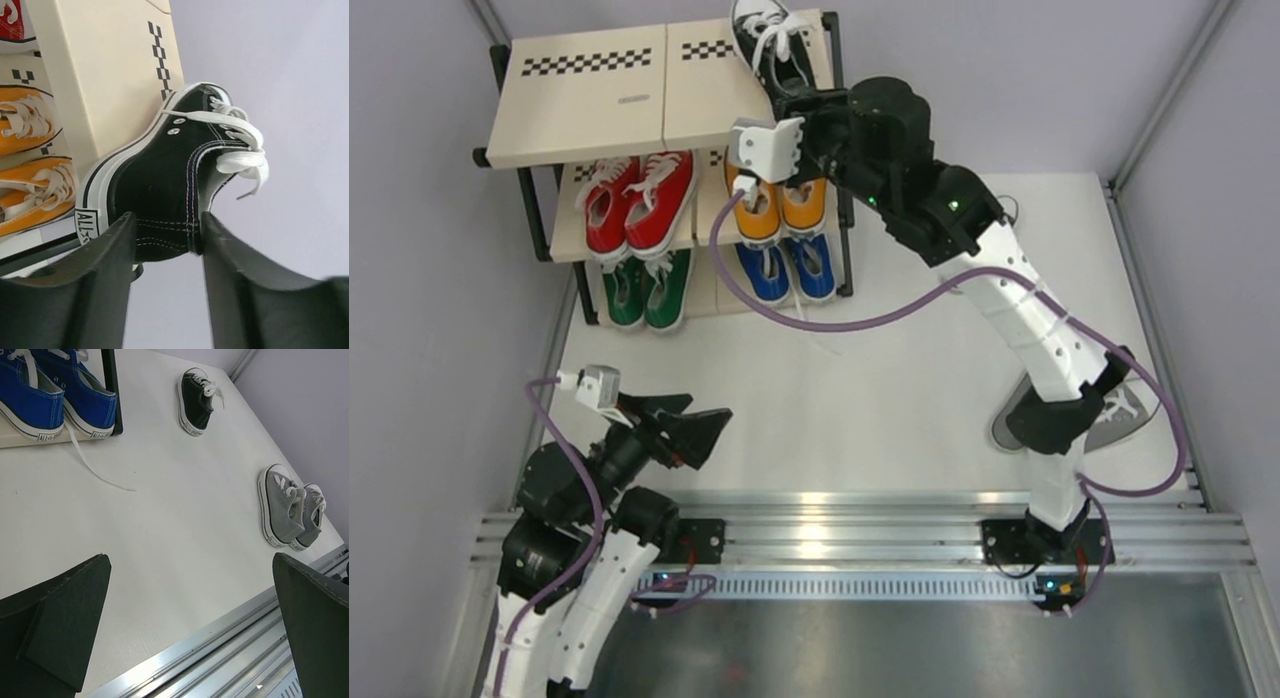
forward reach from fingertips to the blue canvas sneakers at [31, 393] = 28.4 centimeters
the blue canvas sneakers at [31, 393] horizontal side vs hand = left
